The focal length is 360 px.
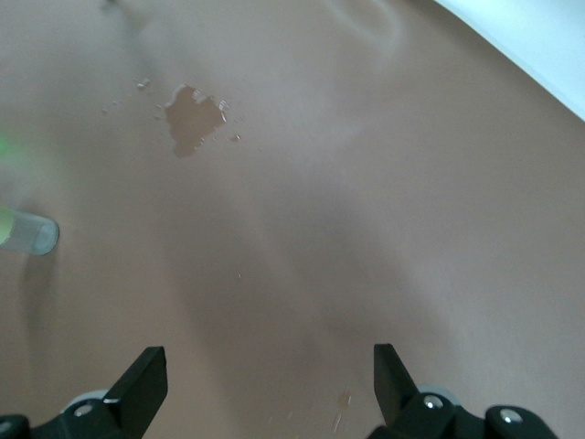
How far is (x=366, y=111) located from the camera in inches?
20.58

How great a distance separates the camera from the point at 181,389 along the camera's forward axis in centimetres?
50.9

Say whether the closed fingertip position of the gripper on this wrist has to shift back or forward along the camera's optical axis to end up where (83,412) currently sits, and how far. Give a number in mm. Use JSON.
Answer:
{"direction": "back", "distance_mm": 61}

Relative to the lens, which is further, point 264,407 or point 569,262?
point 264,407

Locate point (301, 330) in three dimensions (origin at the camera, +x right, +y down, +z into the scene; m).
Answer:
(0.009, 0.146, 0.471)

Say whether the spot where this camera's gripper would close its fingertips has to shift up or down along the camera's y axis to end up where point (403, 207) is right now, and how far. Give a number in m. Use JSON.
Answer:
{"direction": "up", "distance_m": 0.078}

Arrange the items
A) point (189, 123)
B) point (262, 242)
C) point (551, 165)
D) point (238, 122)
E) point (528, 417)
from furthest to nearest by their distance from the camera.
point (189, 123) → point (238, 122) → point (262, 242) → point (551, 165) → point (528, 417)

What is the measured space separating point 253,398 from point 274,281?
0.157 meters

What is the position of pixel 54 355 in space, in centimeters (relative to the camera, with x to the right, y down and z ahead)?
(-41.7, 23.3, 60.8)

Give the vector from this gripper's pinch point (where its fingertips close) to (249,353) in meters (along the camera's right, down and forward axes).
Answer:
(-0.052, 0.124, 0.324)

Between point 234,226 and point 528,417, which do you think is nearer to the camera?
point 528,417

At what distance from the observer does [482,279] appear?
1.355 feet

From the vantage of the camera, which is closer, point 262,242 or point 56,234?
point 262,242

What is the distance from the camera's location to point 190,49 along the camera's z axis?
2.272ft

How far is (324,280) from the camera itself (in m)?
0.478

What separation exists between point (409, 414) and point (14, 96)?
1.123m

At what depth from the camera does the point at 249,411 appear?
0.467 m

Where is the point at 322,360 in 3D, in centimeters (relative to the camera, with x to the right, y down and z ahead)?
(3.5, 17.9, 45.2)

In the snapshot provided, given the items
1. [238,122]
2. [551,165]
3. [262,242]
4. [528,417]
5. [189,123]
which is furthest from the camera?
[189,123]

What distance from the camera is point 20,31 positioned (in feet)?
3.096

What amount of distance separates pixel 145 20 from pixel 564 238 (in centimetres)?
86.5

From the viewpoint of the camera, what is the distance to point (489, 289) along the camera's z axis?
40.8 cm

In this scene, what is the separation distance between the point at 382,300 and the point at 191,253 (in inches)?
11.97

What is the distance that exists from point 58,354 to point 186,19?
2.233ft

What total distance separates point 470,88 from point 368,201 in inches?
8.14

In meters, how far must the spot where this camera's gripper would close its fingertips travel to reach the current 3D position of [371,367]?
0.309

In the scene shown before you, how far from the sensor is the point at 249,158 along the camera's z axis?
22.60 inches
